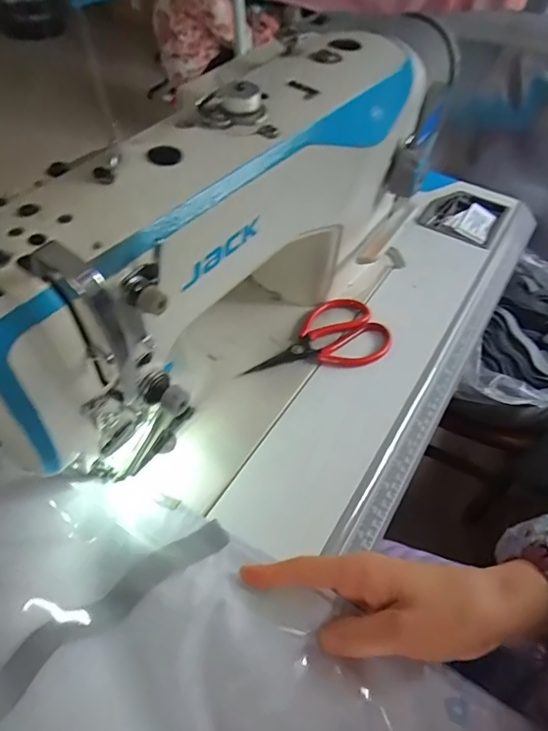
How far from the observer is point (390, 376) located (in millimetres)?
578

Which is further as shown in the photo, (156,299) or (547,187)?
(547,187)

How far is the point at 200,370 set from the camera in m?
0.457

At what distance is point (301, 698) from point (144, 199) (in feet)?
1.027

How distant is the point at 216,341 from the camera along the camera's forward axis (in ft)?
1.599

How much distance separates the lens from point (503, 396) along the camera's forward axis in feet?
2.153

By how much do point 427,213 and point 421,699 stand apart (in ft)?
1.842

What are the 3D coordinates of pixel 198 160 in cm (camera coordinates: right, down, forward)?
(-4.4, -12.0, 27.2)

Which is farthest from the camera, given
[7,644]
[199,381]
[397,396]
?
[397,396]

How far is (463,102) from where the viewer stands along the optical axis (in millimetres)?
814

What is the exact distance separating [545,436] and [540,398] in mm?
163

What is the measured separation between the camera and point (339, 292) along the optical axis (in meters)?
0.554

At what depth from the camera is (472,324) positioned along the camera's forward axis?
53.2 cm

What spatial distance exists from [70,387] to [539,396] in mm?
653

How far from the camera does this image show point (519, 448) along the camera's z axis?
828 mm

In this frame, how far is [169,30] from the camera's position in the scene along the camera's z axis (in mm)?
1776

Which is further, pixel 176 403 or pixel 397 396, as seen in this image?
pixel 397 396

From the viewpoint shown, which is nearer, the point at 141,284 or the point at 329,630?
the point at 141,284

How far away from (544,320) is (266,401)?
22.15 inches

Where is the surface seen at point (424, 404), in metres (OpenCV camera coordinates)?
(0.148, 0.039, 0.459)

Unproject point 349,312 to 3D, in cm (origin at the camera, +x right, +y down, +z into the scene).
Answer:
(8.5, -6.0, 52.4)

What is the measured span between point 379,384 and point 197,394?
0.814 ft

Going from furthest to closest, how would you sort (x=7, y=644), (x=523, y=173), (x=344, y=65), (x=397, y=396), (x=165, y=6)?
(x=165, y=6) > (x=523, y=173) > (x=397, y=396) > (x=344, y=65) > (x=7, y=644)
